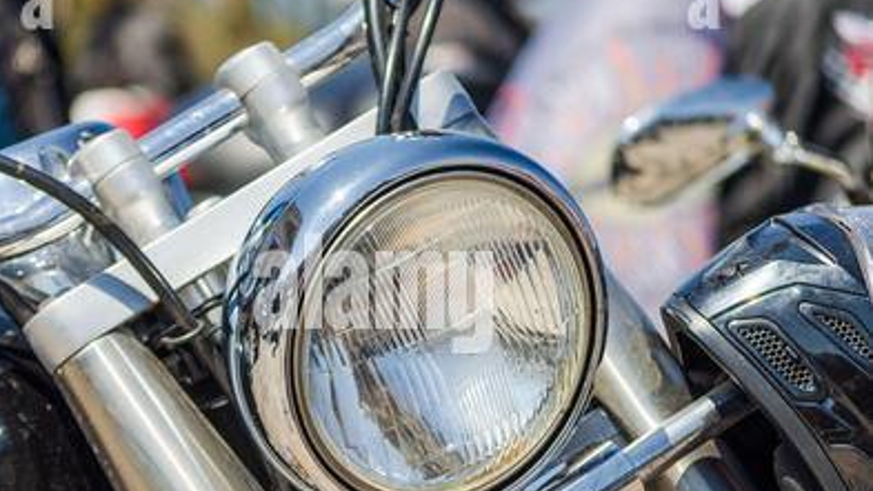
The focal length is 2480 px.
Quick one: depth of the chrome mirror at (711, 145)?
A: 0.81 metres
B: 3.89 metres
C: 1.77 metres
C
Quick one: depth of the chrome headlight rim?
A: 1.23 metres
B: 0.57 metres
A
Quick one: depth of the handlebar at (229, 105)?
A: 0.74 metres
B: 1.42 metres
B
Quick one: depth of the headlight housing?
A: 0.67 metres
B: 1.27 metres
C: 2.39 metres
B
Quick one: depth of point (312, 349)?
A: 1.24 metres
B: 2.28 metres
A
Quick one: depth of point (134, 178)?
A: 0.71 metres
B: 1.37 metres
B
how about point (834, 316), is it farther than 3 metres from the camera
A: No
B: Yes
A
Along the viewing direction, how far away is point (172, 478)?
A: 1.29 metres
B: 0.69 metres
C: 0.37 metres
A
